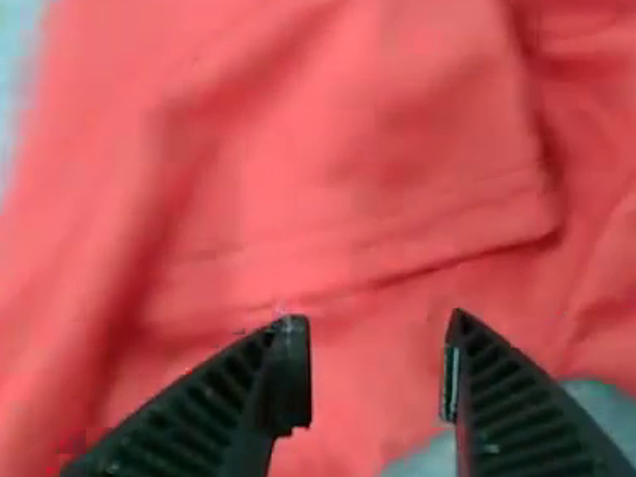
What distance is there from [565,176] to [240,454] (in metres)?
0.14

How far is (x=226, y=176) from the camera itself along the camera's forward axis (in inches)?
8.25

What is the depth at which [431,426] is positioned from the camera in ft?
0.66

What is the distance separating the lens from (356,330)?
0.672 feet

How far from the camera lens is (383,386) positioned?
0.664 feet

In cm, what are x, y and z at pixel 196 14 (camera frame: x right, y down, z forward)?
(-3.4, -6.3, 21.0)

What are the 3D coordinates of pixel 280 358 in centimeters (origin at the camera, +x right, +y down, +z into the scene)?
(-0.6, 1.9, 12.1)

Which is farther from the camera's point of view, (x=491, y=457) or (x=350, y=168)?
(x=350, y=168)

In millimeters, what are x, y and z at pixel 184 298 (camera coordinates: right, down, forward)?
(-37, 17, 209)

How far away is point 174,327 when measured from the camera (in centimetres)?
20.9

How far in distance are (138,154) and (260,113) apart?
0.04 meters

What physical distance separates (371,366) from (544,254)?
0.06 meters

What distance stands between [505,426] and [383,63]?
115 millimetres

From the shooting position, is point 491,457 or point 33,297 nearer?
point 491,457

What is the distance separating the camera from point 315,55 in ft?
0.65

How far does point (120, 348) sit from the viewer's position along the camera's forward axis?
0.21 m

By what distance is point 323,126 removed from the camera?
198 mm

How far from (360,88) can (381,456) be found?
97 mm

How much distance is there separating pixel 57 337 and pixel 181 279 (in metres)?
0.04

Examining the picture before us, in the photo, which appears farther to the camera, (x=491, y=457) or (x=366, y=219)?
(x=366, y=219)

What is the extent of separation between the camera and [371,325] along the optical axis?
204 mm
